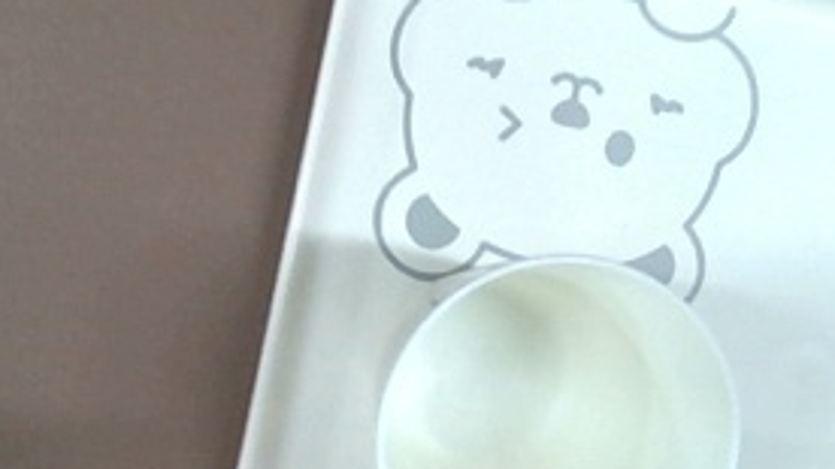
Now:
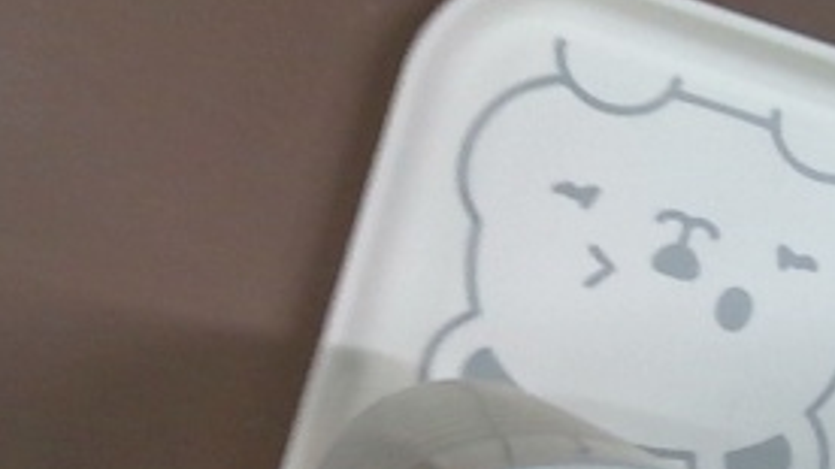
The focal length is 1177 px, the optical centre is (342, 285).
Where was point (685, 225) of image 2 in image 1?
[575, 84]
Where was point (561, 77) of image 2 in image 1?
out of view
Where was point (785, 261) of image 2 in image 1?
[657, 107]
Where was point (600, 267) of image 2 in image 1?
[510, 124]
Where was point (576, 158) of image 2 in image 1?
[484, 38]
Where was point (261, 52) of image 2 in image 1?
out of view
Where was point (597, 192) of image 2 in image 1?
[503, 63]
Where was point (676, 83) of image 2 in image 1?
out of view
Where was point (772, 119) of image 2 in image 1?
out of view
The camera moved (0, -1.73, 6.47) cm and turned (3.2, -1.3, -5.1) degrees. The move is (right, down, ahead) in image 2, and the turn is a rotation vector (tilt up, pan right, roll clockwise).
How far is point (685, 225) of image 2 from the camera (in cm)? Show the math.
Match in image 1: (575, 84)
Lens distortion: small
With the camera's turn undone = (575, 84) rotated by (-3.2, 1.3, 5.1) degrees = (615, 173)
Parallax in x = 615 - 685 = -70 px
Pixels from centre = 615 - 342 = 273 px
Depth = (focal length · move right - pixels from centre · move ahead) / parallax = (1177 · 0 - 273 · 6.47) / (-70) = (0 - 1766.31) / (-70) = -1766.31 / (-70) = 25.2 cm
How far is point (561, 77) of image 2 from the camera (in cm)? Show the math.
Match in image 1: out of view, so can't triangulate
Depth ≈ 24.7 cm
